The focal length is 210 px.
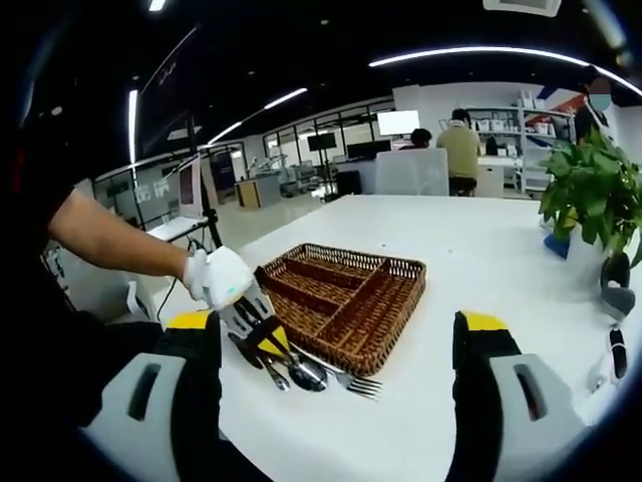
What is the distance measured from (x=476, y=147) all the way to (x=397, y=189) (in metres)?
1.381

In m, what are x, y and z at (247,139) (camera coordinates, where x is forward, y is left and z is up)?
(5.701, 2.574, 2.563)

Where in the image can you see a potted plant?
(592,191)

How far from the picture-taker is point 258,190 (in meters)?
5.095

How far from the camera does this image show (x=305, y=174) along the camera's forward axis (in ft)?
18.775

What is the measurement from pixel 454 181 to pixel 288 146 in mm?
5155

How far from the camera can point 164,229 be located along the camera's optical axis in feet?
2.231

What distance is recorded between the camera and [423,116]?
15.106ft

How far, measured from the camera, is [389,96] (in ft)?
15.955

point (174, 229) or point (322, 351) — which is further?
point (174, 229)

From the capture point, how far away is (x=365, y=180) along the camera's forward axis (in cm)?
475.3

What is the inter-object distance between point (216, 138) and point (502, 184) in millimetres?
6857

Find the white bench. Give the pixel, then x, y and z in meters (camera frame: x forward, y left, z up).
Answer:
(480, 252), at (0.463, -0.395, -0.076)

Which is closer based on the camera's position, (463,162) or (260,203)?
(463,162)

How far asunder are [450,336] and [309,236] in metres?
0.610

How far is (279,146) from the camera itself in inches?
232.45

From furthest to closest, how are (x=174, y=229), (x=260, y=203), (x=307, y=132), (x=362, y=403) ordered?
(x=307, y=132)
(x=260, y=203)
(x=174, y=229)
(x=362, y=403)

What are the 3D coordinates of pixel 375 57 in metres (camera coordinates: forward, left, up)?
(3.112, -0.831, 3.201)

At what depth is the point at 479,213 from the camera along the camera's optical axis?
0.708 m
